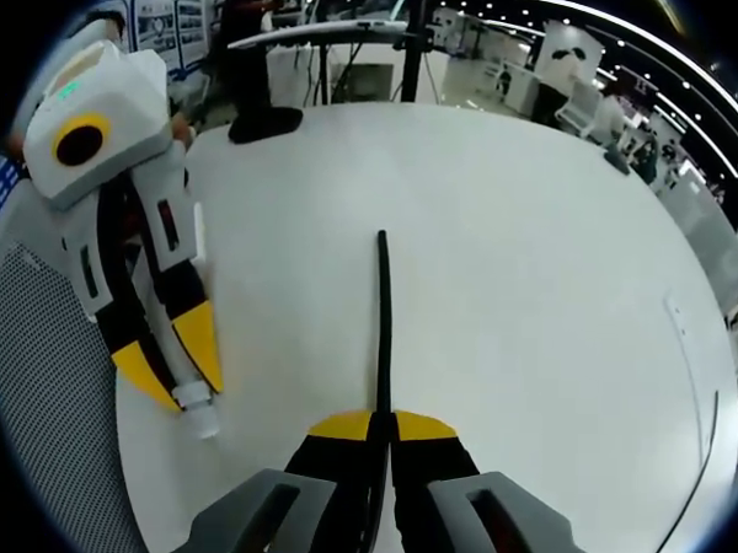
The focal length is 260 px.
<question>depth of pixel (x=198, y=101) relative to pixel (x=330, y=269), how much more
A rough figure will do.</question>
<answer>about 47 in</answer>
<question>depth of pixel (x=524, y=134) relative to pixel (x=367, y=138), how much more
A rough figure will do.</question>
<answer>about 3 in</answer>
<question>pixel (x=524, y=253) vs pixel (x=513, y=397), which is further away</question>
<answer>pixel (x=524, y=253)</answer>
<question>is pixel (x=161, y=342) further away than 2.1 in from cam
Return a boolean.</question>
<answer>true</answer>
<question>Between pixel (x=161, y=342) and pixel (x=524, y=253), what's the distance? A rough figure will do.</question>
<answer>about 11 in</answer>
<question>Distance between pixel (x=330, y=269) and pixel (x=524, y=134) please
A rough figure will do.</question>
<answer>about 18 in</answer>
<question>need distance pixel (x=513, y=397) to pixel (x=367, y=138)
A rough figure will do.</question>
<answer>about 12 in</answer>
